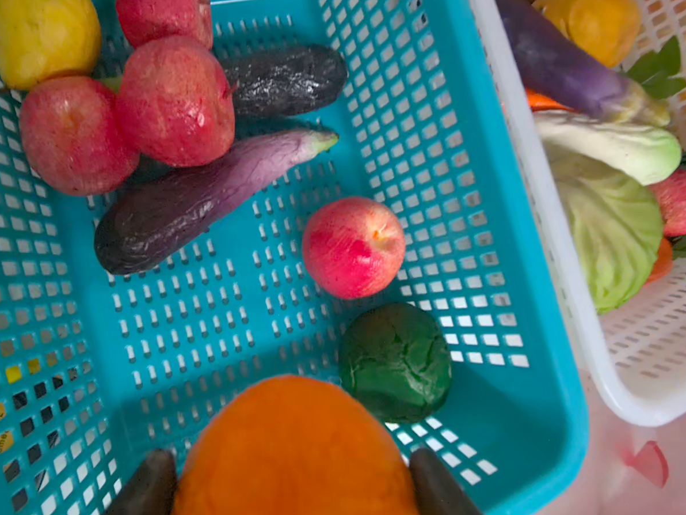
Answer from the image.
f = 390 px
Query: Suppose the red fruit near (x=80, y=153) and a cup placed at the exact middle of the image trade positions. Which way does the cup travel, left or right?
Result: left
Query: If this photo were printed and then turned round through a half circle, which side would the yellow fruit near (x=41, y=16) be on, right or left?
Result: right
Query: Suppose the planner mirrors the frame horizontally. Which side, left or right, holds the yellow fruit near (x=41, y=16)?
Result: right
Query: Discarding the one that sits higher in the picture, which of the red fruit near (x=80, y=153) or the yellow fruit near (x=41, y=16) is kept?
Result: the red fruit
